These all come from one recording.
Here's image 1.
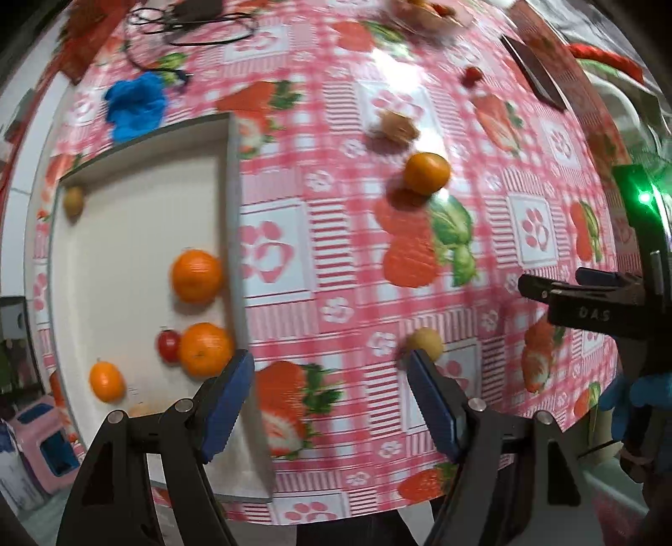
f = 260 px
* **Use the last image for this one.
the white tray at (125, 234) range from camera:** 6.5 inches
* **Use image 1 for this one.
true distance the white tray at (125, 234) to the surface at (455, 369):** 11.6 inches
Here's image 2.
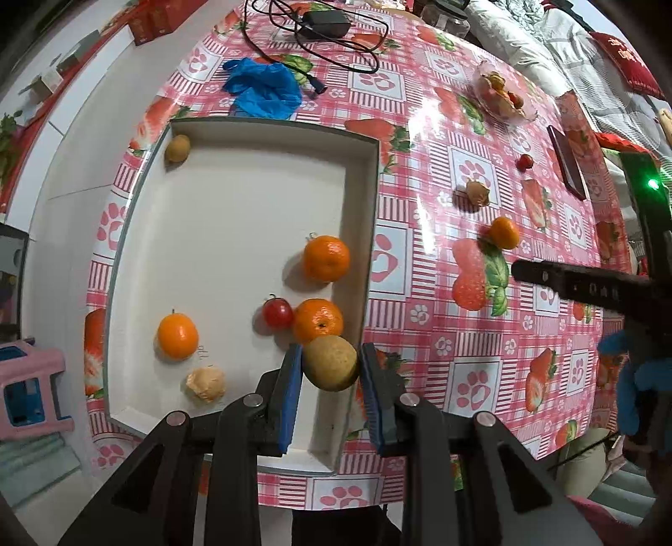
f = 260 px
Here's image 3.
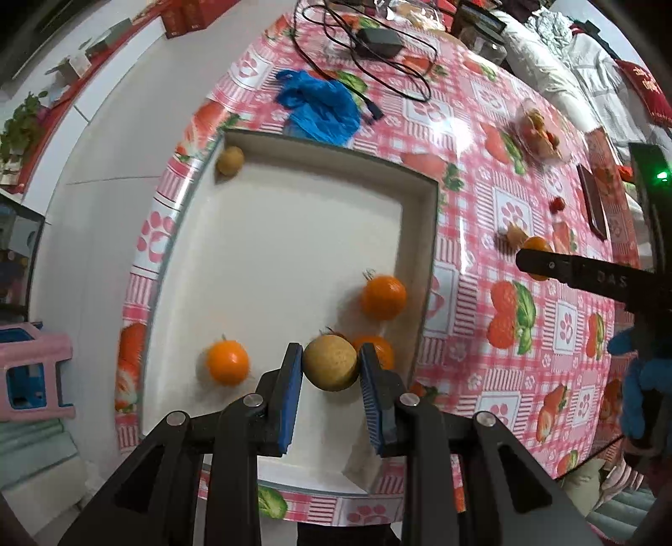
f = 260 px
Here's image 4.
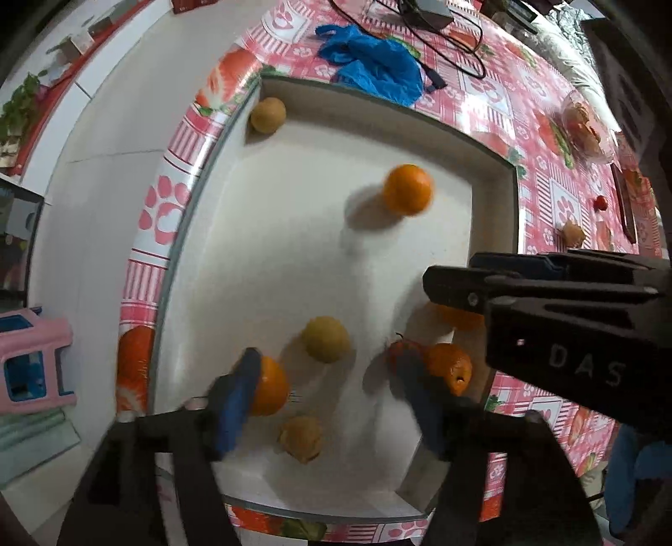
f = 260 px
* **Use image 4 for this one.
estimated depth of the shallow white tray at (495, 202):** 6.8 inches
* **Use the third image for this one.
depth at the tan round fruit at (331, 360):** 4.2 inches
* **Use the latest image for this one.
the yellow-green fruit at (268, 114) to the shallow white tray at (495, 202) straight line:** 7.3 inches
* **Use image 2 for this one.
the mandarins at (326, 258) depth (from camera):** 7.2 inches
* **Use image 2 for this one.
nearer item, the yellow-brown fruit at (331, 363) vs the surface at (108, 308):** The yellow-brown fruit at (331, 363)
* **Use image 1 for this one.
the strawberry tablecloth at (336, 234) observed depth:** 7.0 inches
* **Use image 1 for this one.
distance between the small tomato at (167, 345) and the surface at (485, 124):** 13.4 inches
